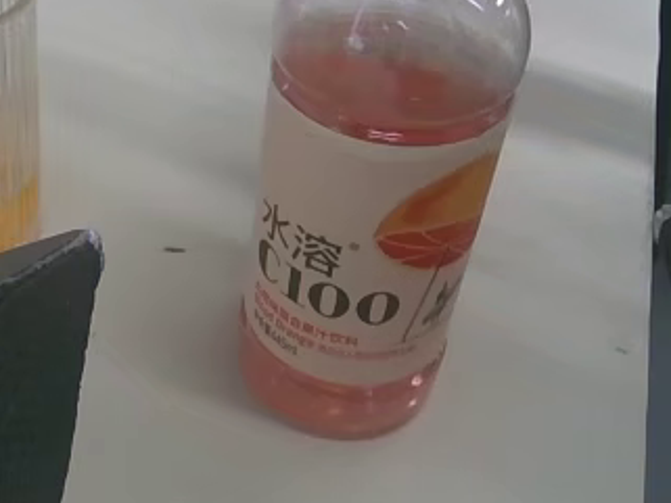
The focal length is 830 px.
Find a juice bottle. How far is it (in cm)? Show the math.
Location: (400, 26)
Endpoints: (275, 30), (524, 63)
Span in the image = sqrt((524 - 275)**2 + (63 - 30)**2) = 251 px
Real span ~ 5.8 cm
Depth = focal length * real span / span in the image = 830 * 5.8 / 251 = 19.2 cm
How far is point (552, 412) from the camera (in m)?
0.26
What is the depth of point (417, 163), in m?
0.19
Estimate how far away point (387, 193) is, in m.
0.20
